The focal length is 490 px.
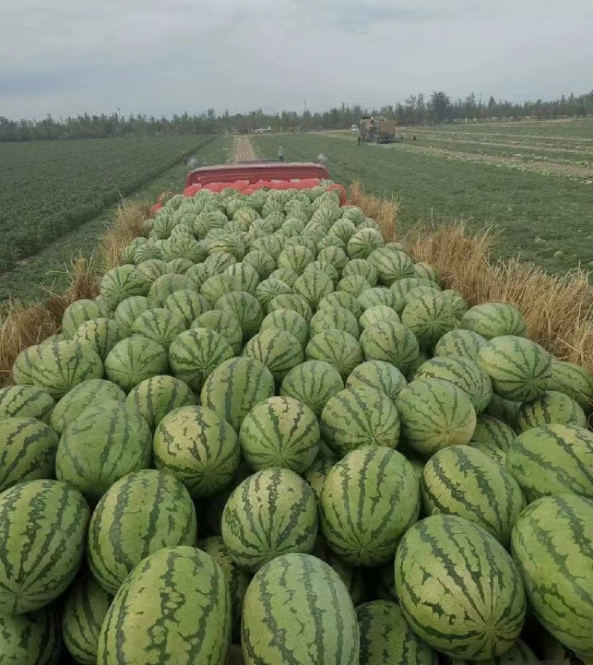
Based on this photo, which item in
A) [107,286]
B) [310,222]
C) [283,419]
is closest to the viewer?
[283,419]

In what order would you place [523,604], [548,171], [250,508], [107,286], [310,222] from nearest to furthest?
1. [523,604]
2. [250,508]
3. [107,286]
4. [310,222]
5. [548,171]

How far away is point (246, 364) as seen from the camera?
7.67ft

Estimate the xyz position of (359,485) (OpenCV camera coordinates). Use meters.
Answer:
(0.22, 0.52, 1.68)

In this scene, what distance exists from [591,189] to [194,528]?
19107 mm

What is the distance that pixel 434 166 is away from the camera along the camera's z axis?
2578 centimetres

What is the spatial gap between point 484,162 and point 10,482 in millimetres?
28546

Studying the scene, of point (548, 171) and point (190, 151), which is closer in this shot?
point (548, 171)

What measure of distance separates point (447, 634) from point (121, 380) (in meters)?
1.85

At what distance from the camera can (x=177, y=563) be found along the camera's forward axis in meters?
1.37

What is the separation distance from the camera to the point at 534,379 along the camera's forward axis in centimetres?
231

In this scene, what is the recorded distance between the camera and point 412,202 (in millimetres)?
16609

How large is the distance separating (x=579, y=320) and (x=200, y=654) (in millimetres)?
3166

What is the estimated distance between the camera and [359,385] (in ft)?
7.47

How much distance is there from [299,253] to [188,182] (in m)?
5.30

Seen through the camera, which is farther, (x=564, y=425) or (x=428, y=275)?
(x=428, y=275)

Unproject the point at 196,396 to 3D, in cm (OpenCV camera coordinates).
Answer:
(-51, 32, 249)

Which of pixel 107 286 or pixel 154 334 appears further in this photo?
pixel 107 286

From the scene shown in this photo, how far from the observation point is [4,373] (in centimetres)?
302

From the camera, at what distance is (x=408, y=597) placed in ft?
4.64

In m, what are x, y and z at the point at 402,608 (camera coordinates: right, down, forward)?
(0.32, 0.82, 1.46)

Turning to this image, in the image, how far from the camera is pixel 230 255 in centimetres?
428

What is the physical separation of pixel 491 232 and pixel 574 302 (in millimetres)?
8883
